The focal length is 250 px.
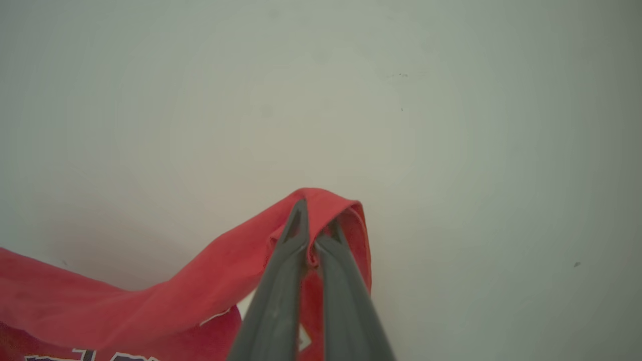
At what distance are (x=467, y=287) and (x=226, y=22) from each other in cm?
37.5

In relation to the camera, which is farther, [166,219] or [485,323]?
[166,219]

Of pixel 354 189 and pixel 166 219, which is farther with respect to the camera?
pixel 166 219

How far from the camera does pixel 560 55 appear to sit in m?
0.213

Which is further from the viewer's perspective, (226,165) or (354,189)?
(226,165)

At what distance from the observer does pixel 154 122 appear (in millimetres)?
299

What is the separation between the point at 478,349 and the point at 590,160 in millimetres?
219

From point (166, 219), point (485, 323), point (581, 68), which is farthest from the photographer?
point (166, 219)

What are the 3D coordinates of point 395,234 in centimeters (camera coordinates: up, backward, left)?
(-3.5, -24.6, -7.3)

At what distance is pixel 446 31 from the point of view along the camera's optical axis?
23.0 cm

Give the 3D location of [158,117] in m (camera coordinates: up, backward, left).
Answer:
(0.101, -0.298, 0.202)

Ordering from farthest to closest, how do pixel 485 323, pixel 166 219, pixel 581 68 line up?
pixel 166 219, pixel 485 323, pixel 581 68

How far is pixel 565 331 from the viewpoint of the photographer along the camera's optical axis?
249 millimetres

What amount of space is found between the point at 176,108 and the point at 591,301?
502mm

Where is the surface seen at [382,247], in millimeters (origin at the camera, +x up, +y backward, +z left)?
(-49, -252, -61)

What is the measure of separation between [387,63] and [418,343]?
0.306 meters

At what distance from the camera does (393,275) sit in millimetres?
258

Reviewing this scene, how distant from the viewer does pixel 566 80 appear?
21.4 centimetres

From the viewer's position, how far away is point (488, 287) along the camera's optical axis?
248mm

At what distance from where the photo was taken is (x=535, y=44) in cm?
21.5

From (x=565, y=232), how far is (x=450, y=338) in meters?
0.157

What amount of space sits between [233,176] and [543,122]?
0.310 metres

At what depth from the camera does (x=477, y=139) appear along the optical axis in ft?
0.716
